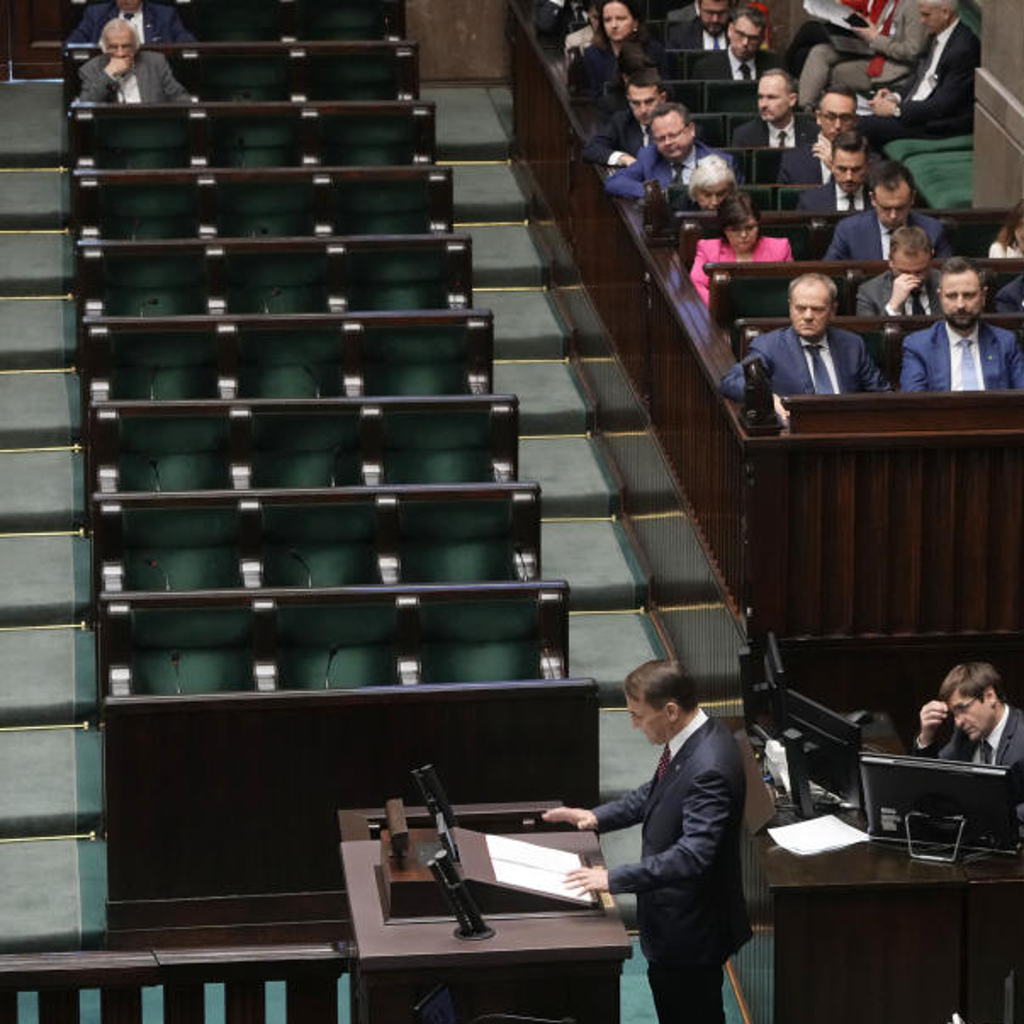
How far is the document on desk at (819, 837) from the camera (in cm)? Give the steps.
Edges: (768, 830), (870, 838)
Real span ~ 21.2 cm
Apparent span = sqrt((870 - 768)**2 + (838 - 830)**2) = 102 px
Focal length ~ 5450 px
Distance = focal length * real span / apparent span = 5450 * 21.2 / 102 = 1132.7 cm
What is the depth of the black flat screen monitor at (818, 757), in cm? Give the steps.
Edges: (811, 698), (811, 814)
Real span ~ 24.2 cm
Apparent span = 814 - 698 = 116 px
Distance = focal length * real span / apparent span = 5450 * 24.2 / 116 = 1137.0 cm
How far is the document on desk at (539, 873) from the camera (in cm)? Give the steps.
Edges: (491, 870), (593, 896)
Real span ~ 18.7 cm
Apparent span = sqrt((593 - 491)**2 + (896 - 870)**2) = 105 px
Distance = focal length * real span / apparent span = 5450 * 18.7 / 105 = 970.6 cm
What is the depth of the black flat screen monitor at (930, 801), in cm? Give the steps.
Edges: (862, 803), (1016, 815)
Real span ~ 31.3 cm
Apparent span = sqrt((1016 - 862)**2 + (815 - 803)**2) = 154 px
Distance = focal length * real span / apparent span = 5450 * 31.3 / 154 = 1107.7 cm
